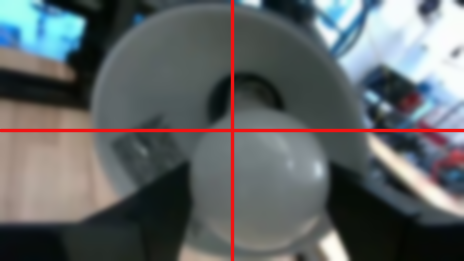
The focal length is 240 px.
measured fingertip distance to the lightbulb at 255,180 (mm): 31
